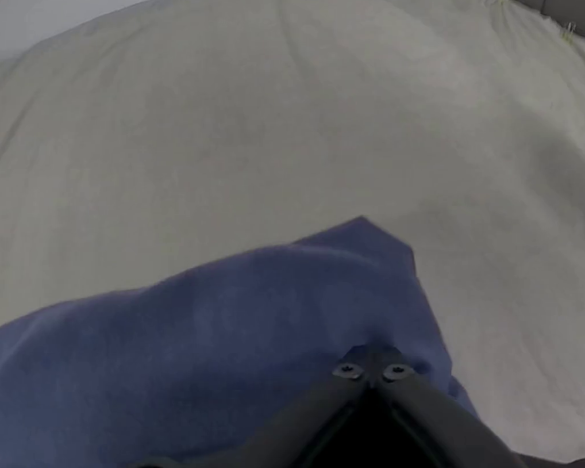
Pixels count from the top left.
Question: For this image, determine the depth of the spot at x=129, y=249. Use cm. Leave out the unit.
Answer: 20.0

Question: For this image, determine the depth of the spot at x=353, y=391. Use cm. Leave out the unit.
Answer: 8.2

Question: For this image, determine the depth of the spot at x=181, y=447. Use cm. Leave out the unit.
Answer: 11.8

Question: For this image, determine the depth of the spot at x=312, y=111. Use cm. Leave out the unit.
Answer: 26.9

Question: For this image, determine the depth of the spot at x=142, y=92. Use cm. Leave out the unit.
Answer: 31.8

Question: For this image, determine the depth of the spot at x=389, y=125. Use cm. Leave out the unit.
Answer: 25.2

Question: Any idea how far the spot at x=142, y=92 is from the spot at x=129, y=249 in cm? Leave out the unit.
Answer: 20.8

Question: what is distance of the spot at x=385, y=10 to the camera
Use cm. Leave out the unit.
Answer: 42.5

